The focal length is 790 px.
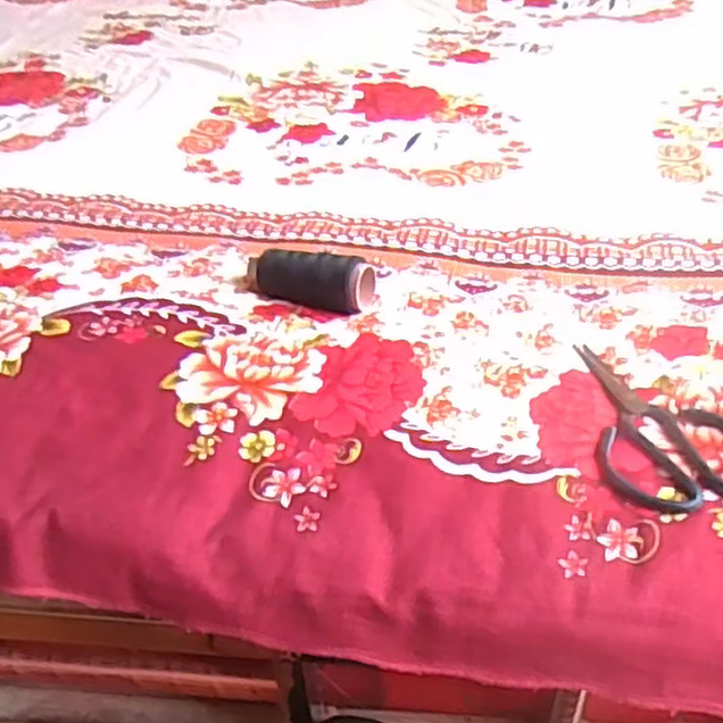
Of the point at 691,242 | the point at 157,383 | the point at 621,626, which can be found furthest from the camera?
the point at 691,242

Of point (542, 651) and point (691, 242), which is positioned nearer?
point (542, 651)

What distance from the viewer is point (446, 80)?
3.989 ft

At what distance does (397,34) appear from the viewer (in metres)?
1.377

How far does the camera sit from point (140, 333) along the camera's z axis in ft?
2.175

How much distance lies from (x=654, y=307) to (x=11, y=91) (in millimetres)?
1006

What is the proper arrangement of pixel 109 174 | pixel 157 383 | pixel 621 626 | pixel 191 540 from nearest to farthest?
1. pixel 621 626
2. pixel 191 540
3. pixel 157 383
4. pixel 109 174

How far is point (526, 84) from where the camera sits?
3.922 ft

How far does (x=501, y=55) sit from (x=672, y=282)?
744 millimetres

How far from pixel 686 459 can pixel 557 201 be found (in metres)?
0.400

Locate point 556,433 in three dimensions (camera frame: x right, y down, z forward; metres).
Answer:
(0.141, 0.052, 0.568)

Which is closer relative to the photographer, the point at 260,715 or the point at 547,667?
the point at 547,667

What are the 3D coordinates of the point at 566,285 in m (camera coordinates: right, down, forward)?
(0.185, -0.068, 0.716)

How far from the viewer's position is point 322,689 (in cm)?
63.6

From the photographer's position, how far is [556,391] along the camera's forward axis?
599 mm

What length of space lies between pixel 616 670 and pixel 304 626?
199mm

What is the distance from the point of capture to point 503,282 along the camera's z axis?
2.387ft

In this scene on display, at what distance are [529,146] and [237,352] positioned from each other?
0.533m

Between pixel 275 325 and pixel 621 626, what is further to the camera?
pixel 275 325

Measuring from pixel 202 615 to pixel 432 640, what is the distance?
15.2 centimetres

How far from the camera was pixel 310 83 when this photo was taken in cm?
118.9

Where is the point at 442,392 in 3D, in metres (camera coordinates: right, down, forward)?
(0.062, 0.024, 0.599)

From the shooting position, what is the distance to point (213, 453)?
0.569 metres
